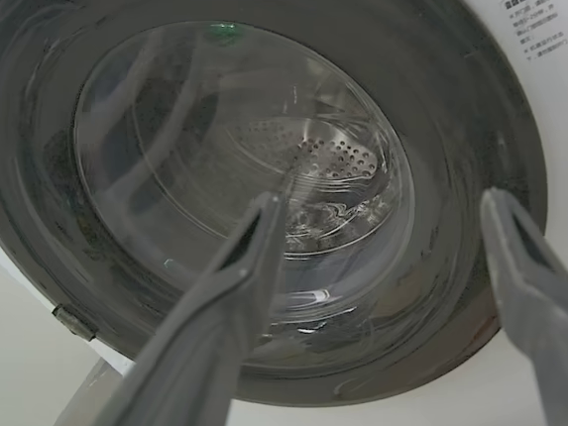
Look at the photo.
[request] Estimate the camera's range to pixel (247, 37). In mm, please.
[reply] Roughly 399 mm
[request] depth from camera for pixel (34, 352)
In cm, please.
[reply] Roughly 141.3 cm
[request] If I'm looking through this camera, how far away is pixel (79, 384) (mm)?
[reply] Roughly 1466 mm
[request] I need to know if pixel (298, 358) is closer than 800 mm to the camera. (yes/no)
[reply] Yes
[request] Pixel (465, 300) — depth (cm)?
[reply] Roughly 41.8 cm
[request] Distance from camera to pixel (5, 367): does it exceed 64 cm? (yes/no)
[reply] Yes
